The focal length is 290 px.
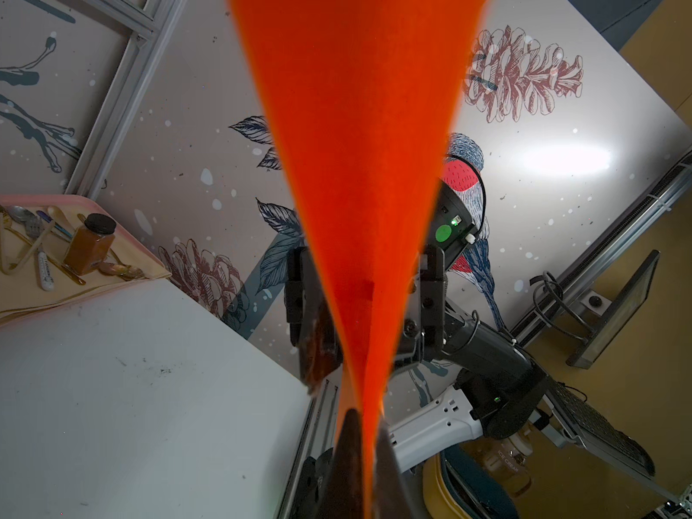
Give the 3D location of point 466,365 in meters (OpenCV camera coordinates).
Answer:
(0.140, 0.114, 0.332)

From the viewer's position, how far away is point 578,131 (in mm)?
573

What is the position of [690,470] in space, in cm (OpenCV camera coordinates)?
(97.9, 56.0, 78.6)

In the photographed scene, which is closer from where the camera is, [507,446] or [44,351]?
[44,351]

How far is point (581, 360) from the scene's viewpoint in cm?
54.2

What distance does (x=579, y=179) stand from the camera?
1.957 feet

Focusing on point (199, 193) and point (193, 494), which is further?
point (199, 193)

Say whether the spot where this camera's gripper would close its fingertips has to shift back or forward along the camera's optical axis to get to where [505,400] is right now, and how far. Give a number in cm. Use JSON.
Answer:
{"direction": "forward", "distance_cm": 30.4}

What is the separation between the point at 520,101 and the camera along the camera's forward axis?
0.574 meters

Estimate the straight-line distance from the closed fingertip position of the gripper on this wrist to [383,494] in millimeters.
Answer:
34

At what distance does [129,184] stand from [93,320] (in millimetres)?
345

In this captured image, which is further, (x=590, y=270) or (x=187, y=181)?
(x=187, y=181)

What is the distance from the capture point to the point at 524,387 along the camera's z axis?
38.4 cm

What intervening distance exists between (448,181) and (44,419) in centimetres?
74.7

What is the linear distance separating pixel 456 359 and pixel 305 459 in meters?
0.423

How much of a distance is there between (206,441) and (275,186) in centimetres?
48.2

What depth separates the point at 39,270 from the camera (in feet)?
1.730

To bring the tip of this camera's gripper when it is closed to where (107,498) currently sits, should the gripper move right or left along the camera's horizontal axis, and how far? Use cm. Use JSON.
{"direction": "left", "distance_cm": 29.6}

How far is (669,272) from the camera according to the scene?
2.174ft

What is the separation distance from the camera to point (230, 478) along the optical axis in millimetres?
476

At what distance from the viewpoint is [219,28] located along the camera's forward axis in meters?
0.613

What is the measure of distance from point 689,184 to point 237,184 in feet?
3.118

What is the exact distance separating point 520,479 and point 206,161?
3.628 ft

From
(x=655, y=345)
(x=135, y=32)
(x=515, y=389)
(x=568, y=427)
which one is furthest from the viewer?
(x=655, y=345)

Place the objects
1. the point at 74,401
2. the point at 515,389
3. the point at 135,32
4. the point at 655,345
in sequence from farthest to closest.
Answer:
1. the point at 655,345
2. the point at 135,32
3. the point at 74,401
4. the point at 515,389

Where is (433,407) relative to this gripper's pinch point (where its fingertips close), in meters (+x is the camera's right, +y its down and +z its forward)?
(0.130, 0.163, 0.348)

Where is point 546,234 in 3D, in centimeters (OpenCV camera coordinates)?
(45.4, -5.3, 63.4)
